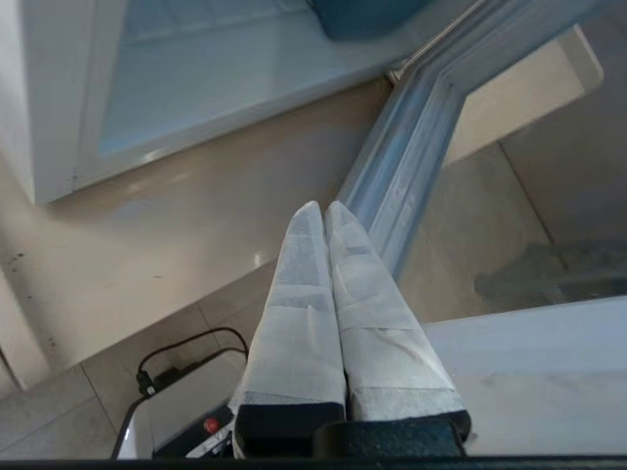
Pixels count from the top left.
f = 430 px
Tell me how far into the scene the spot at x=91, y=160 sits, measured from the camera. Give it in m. About 0.227 m
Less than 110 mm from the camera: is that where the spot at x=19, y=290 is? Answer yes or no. No
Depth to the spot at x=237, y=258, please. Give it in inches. About 12.7 in
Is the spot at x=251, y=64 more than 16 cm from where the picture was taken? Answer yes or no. Yes
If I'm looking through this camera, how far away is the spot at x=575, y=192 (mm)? About 2113 mm
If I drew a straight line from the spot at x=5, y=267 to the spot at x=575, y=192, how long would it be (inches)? About 93.3 in
